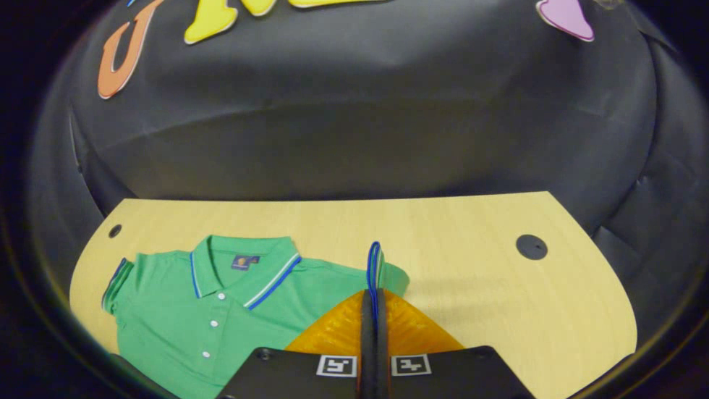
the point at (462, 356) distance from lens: 0.06 m
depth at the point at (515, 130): 0.29 m
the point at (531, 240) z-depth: 0.27 m
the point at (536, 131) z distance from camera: 0.29 m
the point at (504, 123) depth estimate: 0.29 m
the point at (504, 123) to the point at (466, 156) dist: 0.09 m
